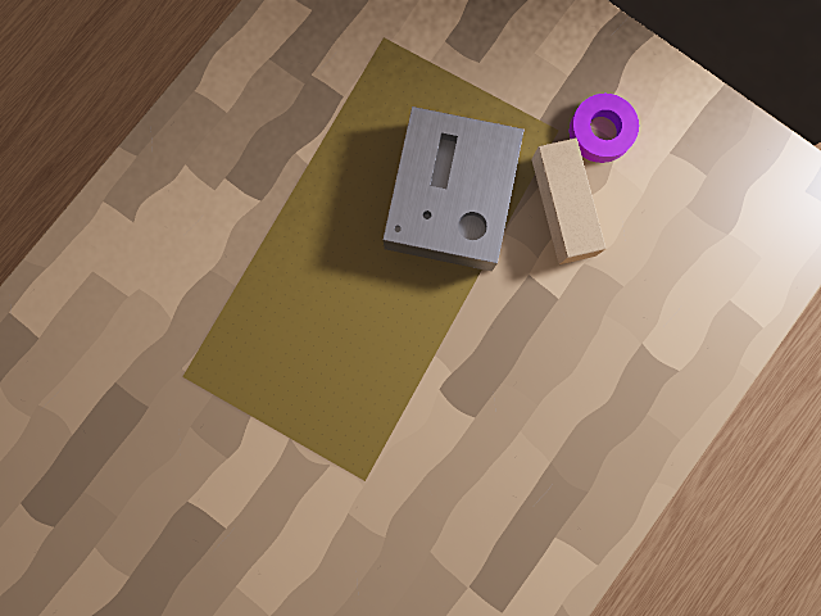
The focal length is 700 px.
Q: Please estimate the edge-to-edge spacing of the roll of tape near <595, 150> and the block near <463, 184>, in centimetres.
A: 5 cm
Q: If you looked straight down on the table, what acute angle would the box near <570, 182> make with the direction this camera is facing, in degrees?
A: 15 degrees
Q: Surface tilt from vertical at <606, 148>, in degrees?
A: 90 degrees
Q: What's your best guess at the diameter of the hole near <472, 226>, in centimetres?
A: 3 cm
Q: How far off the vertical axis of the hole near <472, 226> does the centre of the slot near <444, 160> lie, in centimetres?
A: 7 cm
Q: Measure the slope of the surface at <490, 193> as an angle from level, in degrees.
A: 0 degrees
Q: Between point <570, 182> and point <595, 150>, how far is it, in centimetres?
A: 5 cm
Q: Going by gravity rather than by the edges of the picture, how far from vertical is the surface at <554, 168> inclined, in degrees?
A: 90 degrees
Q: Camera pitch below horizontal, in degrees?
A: 83 degrees
